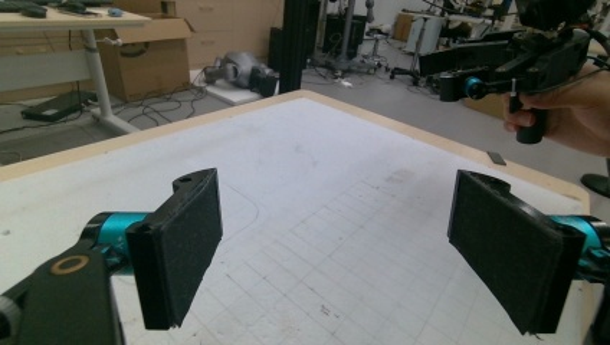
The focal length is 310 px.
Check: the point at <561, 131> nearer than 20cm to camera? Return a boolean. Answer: False
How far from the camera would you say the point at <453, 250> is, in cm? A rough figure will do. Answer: 31cm.
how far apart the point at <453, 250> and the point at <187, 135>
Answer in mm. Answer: 379mm.
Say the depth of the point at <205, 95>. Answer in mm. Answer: 2443mm.
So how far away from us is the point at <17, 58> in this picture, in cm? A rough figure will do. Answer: 142cm.
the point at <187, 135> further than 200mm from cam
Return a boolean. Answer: True
